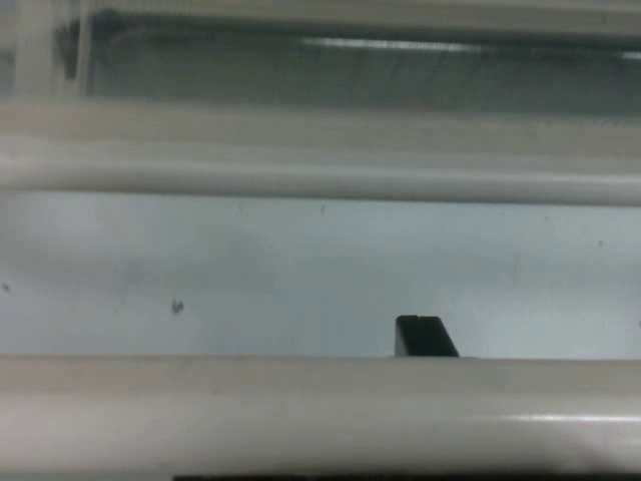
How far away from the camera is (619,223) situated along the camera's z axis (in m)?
0.303

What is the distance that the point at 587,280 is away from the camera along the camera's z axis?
0.301m

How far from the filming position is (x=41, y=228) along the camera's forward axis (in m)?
0.288

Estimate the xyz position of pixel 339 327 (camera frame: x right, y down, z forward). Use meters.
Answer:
(0.009, 0.042, 0.293)

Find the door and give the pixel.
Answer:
(321, 411)

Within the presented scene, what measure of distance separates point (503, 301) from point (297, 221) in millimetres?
108

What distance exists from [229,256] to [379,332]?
0.266 feet

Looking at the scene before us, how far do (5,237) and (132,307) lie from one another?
0.067 metres

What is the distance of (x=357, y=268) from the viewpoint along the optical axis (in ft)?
0.968

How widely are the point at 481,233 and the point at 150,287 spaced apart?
0.162m

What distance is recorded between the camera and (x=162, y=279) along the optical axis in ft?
0.952

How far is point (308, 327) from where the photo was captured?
293 millimetres

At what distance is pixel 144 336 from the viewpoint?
0.289 metres

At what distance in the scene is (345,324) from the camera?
29.4 centimetres

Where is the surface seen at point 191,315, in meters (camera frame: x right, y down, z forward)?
(-0.062, 0.036, 0.290)
